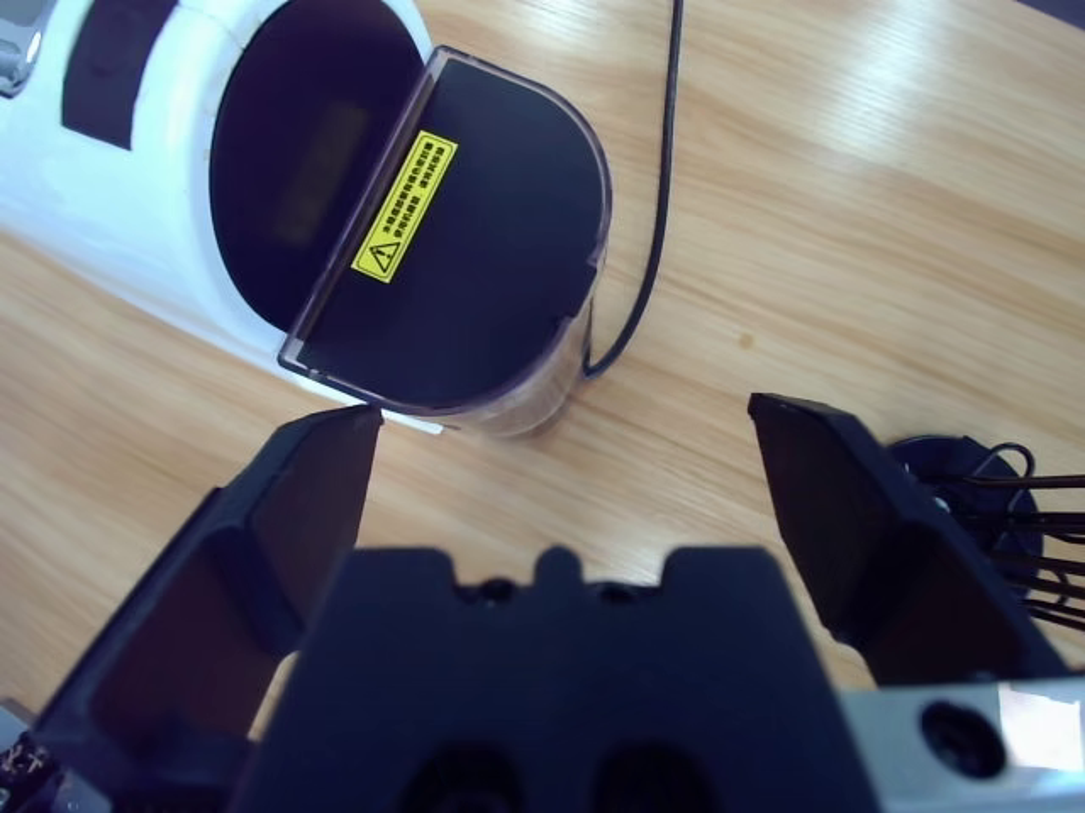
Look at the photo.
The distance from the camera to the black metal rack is 26.6 cm.
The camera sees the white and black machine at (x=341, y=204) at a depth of 14.3 cm.
